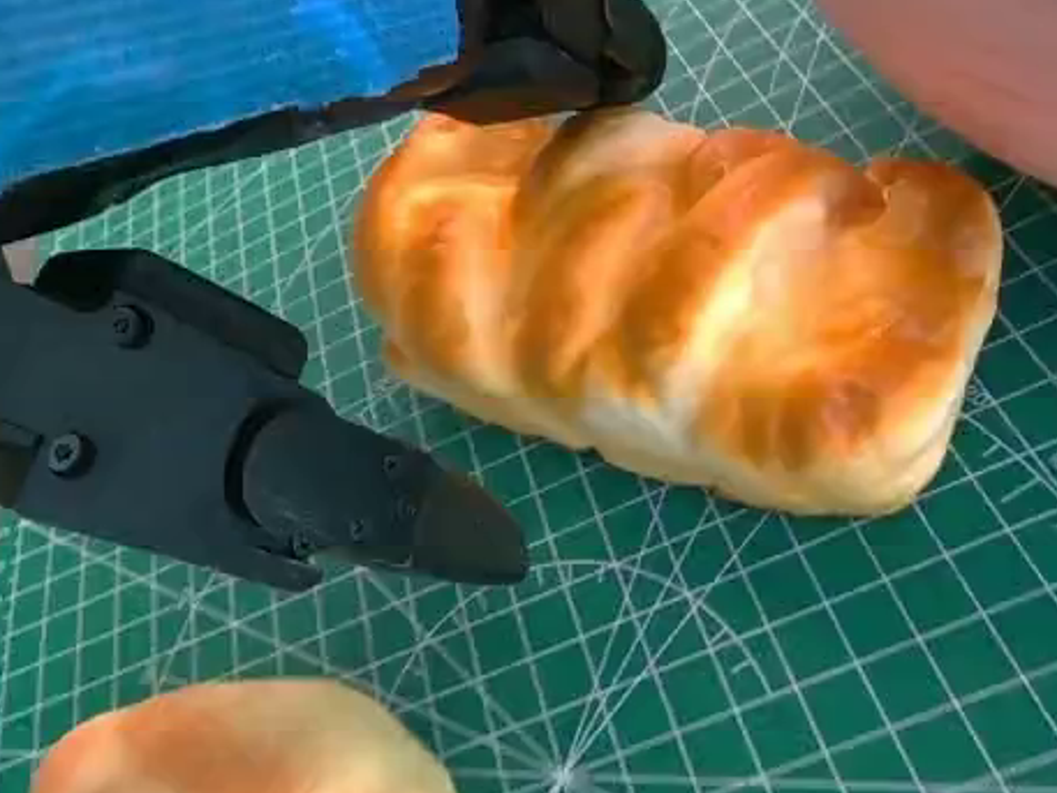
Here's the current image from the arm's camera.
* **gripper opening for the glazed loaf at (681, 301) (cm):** 6.1
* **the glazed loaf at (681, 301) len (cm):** 10.6
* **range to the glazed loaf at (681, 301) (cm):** 13.8
